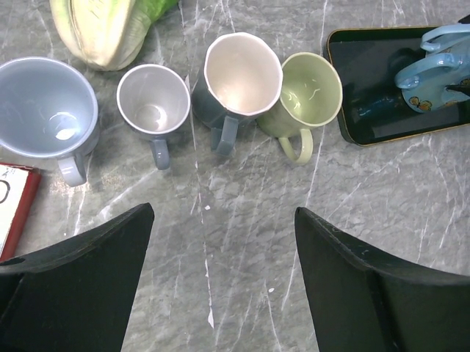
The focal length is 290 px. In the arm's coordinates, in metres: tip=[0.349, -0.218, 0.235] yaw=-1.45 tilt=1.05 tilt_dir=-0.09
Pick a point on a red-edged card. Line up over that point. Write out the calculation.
Red-edged card: pixel (15, 205)
Going straight down, the gripper lands at: (168, 214)
Error right in the picture ≈ -0.150 m
Error up in the picture ≈ 0.005 m
Picture right, in the arm's axes = (cos(yaw), sin(yaw)) = (cos(-1.45), sin(-1.45)) = (0.121, -0.993)
Picture up, in the arm's axes = (-sin(yaw), cos(yaw)) = (0.993, 0.121)
Move = error right · picture right + error up · picture up = -0.150 · (0.121, -0.993) + 0.005 · (0.993, 0.121) = (-0.013, 0.150) m
New position = tip + move = (0.349, -0.218) + (-0.013, 0.150) = (0.336, -0.068) m
Distance to move = √((-0.013)² + 0.150²) = 0.151 m
Lined up before the move (within 0.02 m)? 0.151 ≥ 0.02, so no
